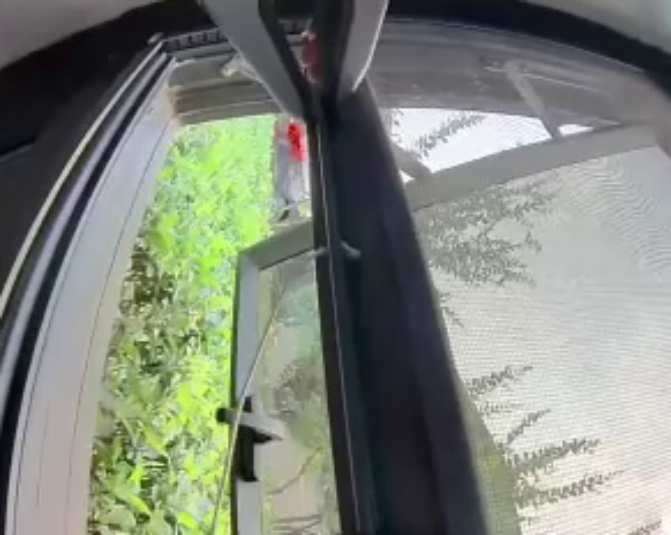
spatial distance the bar near (379, 377) to the spot at pixel (231, 192): 929 mm
the spot at pixel (536, 236) to the spot at pixel (326, 208) straight line: 418 mm
distance between the spot at pixel (596, 91) and the spot at pixel (388, 531): 606 mm
Euclidean distance the spot at pixel (612, 257) to the spot at pixel (515, 217): 149 mm
the spot at pixel (536, 236)-the bar near (379, 377) closer to camera: The bar near (379, 377)
the spot at pixel (596, 91) depth (from camera): 430 mm
